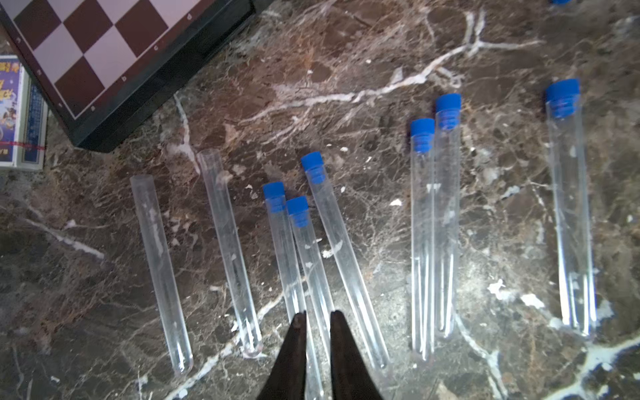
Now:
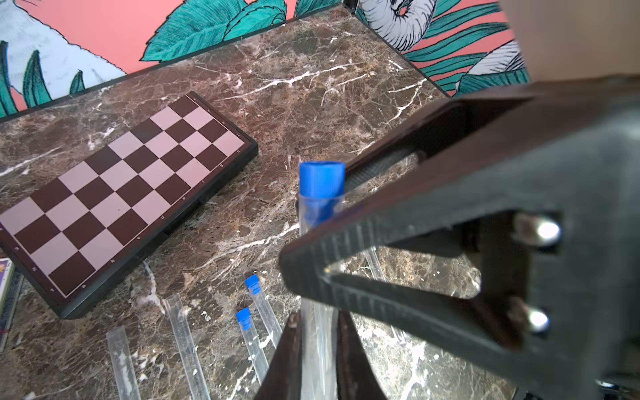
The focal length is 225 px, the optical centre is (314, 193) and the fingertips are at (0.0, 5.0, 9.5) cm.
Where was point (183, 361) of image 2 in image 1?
[220, 239]
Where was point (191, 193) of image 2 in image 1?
out of view
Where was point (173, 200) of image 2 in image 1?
out of view
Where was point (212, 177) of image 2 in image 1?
out of view
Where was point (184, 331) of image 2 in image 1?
[223, 204]
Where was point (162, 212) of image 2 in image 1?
[188, 9]
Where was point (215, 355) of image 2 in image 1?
[260, 246]
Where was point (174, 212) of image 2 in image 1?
[206, 9]
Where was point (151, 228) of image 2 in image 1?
[173, 34]
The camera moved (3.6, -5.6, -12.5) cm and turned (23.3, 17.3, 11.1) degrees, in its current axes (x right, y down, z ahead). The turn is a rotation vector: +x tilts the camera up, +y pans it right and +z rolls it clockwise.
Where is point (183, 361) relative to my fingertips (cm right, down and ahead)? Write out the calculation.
Same point in image 1: (220, 239)
Lens distortion: small
Corrected for the turn = (220, 239) rotated by (-23.3, -17.3, -11.1) degrees = (114, 413)
Shift in x = 114 − 183 = -69 px
Pixels from centre = 114 − 314 = -200 px
Depth = (focal length × move right − pixels from centre × move ahead) ÷ shift = (225 × 3.6 − (-200) × (-12.5)) ÷ (-69) = (810 − 2500) ÷ (-69) = -1690 ÷ (-69) = 24.5 cm
Right of the camera ≈ -14.3 cm
Down from the camera ≈ 17.2 cm
Offset = (right, down, depth) − fingertips = (-14.3, 17.2, 24.5) − (0.0, 5.0, 9.5) = (-14.3, 12.2, 15.0) cm
Between the fingers? no
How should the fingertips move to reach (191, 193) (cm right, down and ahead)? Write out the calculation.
Same point in image 1: out of view, so can't triangulate
Estimated depth ≈ 29.7 cm
Right of the camera = (x − centre x) × depth ÷ focal length = (191 − 314) × 29.7 ÷ 225 = -16.2 cm
Down from the camera = (y − centre y) × depth ÷ focal length = (193 − 193) × 29.7 ÷ 225 = 0.0 cm
Offset = (right, down, depth) − fingertips = (-16.2, 0.0, 29.7) − (0.0, 5.0, 9.5) = (-16.2, -5.0, 20.2) cm
Between the fingers? no
